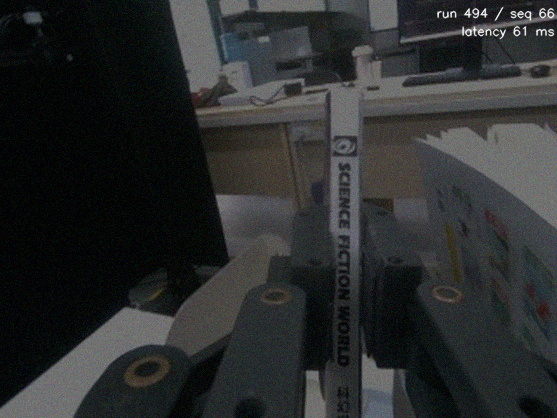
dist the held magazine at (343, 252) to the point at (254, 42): 16 ft
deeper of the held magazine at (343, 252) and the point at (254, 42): The point at (254, 42)
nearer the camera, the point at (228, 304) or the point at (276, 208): The point at (228, 304)
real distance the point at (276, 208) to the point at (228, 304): 7 ft
